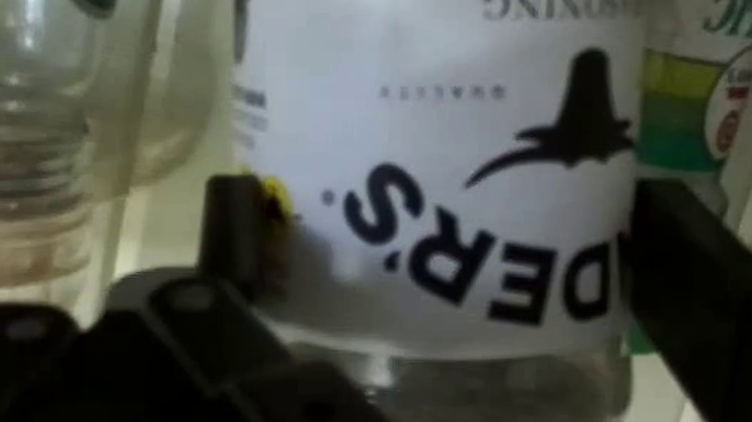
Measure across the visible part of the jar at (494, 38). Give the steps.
Physical size ≈ 5.7 cm
Edge pixels: (241, 38), (643, 38)
Apparent size = 643 - 241 = 402 px
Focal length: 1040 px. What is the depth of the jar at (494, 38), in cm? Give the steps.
Depth = focal length * physical size / apparent size = 1040 * 5.7 / 402 = 14.7 cm
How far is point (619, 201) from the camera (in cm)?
14.6
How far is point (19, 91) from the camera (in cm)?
17.0
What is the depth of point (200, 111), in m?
0.219
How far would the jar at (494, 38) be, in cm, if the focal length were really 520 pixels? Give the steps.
Depth = focal length * physical size / apparent size = 520 * 5.7 / 402 = 7.4 cm
